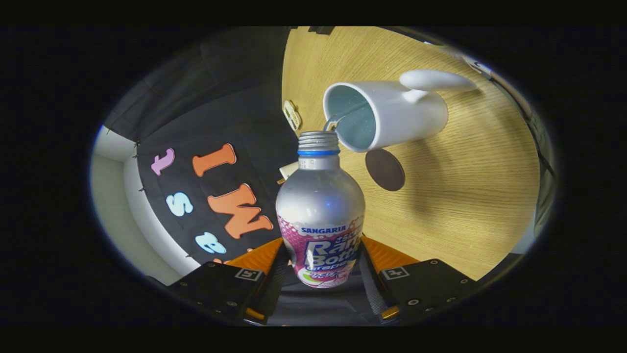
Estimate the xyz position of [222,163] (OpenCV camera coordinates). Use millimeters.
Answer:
(-423, -98, 626)

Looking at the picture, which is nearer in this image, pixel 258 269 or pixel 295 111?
pixel 258 269

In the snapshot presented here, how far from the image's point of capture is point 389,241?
30.5cm

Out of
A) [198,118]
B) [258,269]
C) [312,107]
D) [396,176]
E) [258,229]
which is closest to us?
[258,269]

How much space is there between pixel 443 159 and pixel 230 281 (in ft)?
0.638

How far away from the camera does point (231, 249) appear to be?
748 mm

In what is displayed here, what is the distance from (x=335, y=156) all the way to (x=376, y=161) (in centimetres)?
14.8

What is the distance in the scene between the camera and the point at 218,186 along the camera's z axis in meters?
0.643

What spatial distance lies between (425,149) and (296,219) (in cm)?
14.2

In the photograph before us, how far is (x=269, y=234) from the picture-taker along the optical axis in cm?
76.9

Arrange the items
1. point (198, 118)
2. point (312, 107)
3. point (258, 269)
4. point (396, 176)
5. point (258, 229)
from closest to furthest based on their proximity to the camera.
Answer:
1. point (258, 269)
2. point (396, 176)
3. point (312, 107)
4. point (198, 118)
5. point (258, 229)

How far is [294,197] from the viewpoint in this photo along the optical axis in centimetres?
9.4

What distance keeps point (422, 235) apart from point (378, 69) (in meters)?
0.255

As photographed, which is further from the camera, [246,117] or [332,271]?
[246,117]

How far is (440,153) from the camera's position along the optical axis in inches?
4.53

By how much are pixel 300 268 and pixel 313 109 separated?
35.0 centimetres

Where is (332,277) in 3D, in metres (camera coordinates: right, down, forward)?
(0.013, 0.089, 0.111)

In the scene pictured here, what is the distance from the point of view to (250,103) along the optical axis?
22.70 inches

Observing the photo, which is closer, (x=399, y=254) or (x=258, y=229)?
(x=399, y=254)

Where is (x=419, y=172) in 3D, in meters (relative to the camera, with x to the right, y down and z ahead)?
(0.116, -0.013, 0.155)

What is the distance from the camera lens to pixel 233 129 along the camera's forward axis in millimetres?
591

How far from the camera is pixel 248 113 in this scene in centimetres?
58.9

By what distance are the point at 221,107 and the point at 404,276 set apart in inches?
32.09
